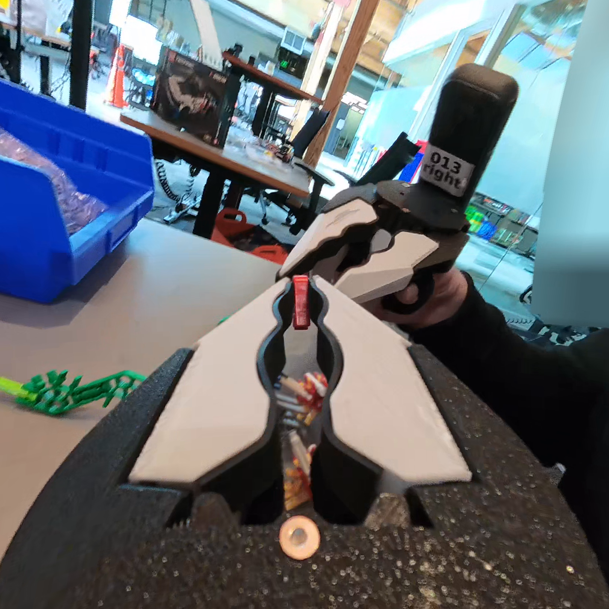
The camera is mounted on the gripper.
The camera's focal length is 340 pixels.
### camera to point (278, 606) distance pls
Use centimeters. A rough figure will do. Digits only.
4

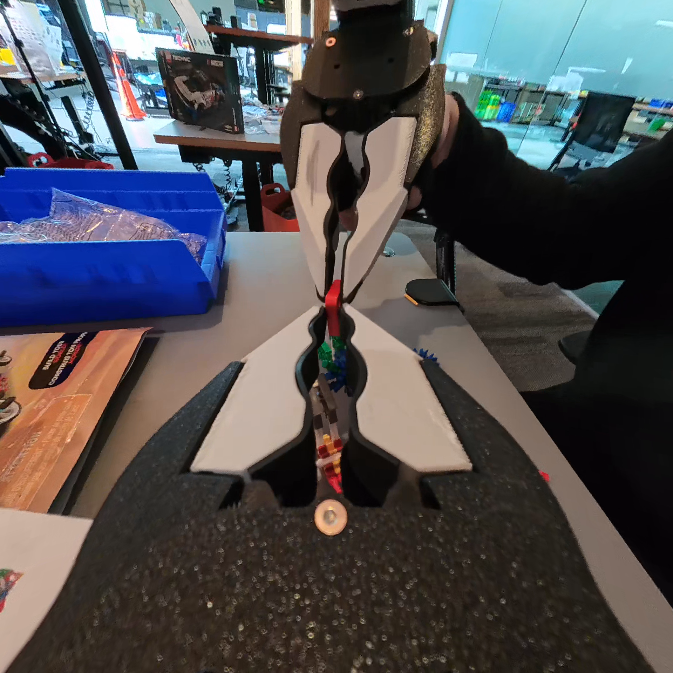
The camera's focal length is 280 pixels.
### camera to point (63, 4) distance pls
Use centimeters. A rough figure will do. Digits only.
83

